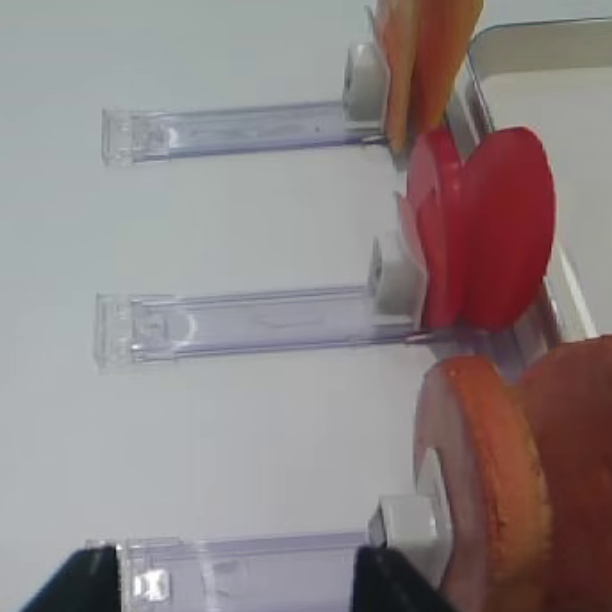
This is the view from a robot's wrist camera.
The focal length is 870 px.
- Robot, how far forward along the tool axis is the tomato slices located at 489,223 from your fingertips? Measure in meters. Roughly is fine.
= 0.23
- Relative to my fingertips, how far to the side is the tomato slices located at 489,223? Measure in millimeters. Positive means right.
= 101
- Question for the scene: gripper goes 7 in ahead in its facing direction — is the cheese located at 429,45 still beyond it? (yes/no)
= Yes.
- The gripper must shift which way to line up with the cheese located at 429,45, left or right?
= right
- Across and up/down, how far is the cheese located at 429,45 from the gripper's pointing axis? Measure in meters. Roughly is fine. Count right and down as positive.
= [0.10, -0.07]
